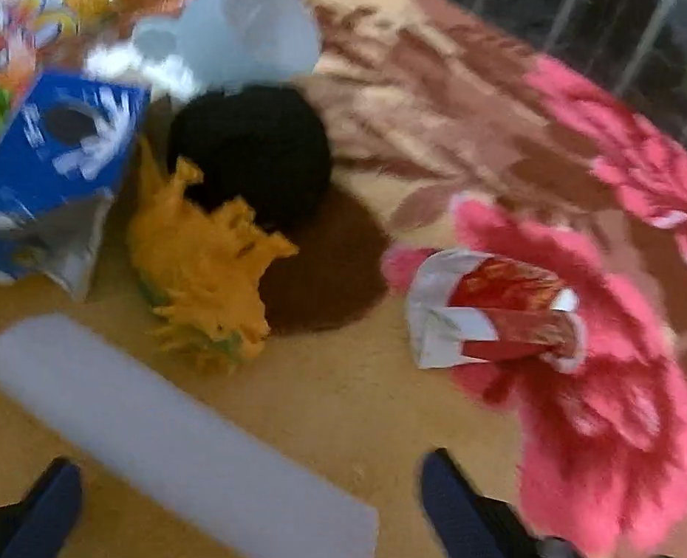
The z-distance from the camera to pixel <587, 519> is 15.1 centimetres.
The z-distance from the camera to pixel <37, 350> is 10.1 centimetres.
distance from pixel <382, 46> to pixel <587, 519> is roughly 34.3 centimetres
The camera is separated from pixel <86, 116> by 13.3 centimetres.
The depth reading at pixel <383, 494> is 13.5 centimetres.
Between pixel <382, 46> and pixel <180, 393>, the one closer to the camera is pixel <180, 393>.
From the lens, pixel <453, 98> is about 31.4 centimetres away.
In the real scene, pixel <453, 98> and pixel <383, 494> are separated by 27.9 centimetres, point to point.
